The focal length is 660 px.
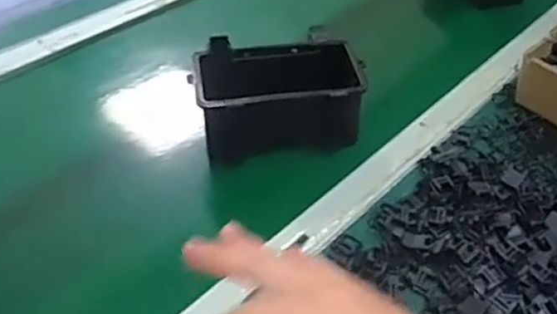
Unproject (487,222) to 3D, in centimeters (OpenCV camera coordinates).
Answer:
(19.5, 6.1, 60.3)

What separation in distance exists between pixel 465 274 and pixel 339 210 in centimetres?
13.3

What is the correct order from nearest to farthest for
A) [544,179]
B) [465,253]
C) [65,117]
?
[465,253] < [544,179] < [65,117]

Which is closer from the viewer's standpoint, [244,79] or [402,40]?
[244,79]

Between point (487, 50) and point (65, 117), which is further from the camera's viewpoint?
point (65, 117)

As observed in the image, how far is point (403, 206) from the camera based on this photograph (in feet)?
2.08

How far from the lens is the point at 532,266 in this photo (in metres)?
0.57

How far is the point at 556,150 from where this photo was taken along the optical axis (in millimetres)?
695

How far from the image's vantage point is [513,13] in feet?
3.05

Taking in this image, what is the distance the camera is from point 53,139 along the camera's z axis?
183.7cm

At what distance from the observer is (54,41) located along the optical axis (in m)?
0.84

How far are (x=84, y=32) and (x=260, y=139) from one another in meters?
0.31

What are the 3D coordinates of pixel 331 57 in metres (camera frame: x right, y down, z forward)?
(0.057, -0.105, 0.695)

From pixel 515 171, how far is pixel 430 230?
0.13m

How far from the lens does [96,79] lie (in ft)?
5.94

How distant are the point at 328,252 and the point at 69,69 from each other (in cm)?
133.1

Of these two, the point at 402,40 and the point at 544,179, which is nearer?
the point at 544,179

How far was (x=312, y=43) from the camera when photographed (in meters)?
0.72

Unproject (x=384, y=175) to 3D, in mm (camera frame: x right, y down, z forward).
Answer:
(110, 19, 674)

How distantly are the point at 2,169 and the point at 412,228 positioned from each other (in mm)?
1456

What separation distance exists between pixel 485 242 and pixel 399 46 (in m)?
0.45

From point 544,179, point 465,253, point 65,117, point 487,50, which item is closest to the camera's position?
point 465,253

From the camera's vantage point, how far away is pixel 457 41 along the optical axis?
958 millimetres
